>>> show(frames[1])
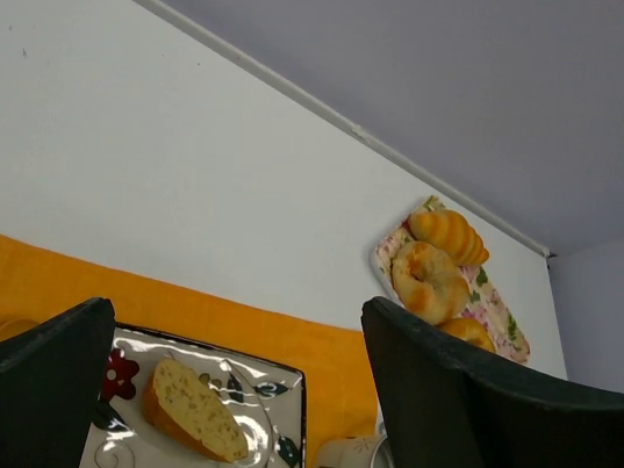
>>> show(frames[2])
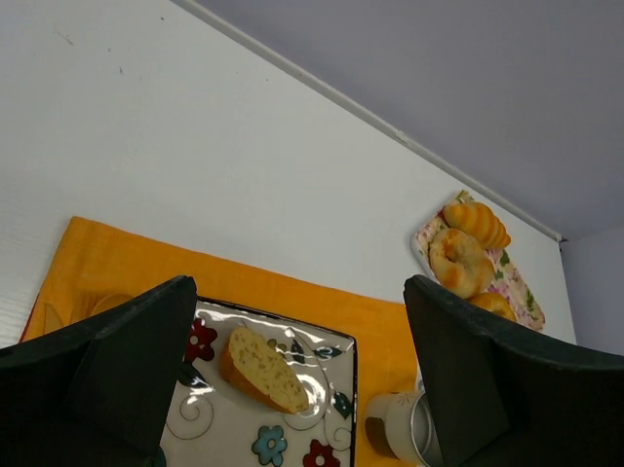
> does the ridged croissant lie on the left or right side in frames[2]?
right
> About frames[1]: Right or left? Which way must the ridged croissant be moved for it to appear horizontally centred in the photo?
left
